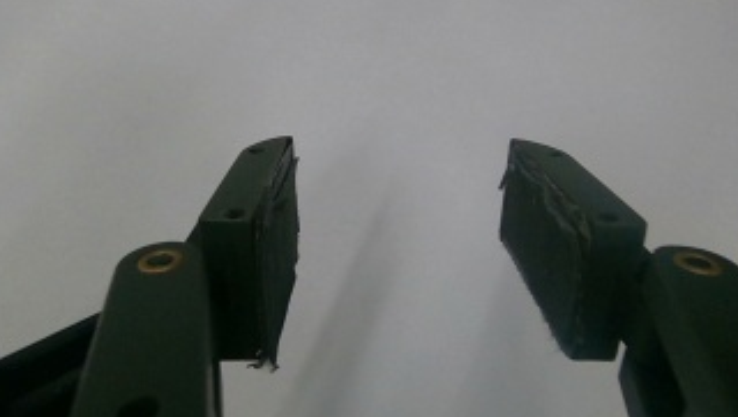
camera-to-point at x=626, y=238 distance:
7.6cm
sensor-to-point at x=264, y=93 distance:
17.4cm
greater camera distance (the point at x=554, y=42, the point at x=1, y=206):
the point at x=554, y=42
the point at x=388, y=275 camera range:
15.9cm
the point at x=144, y=270 vs the point at x=259, y=49 nearer:
the point at x=144, y=270
the point at x=554, y=42 to the point at x=264, y=93 straight line:
11.3cm
the point at x=1, y=206–the point at x=626, y=238 distance:
17.4cm
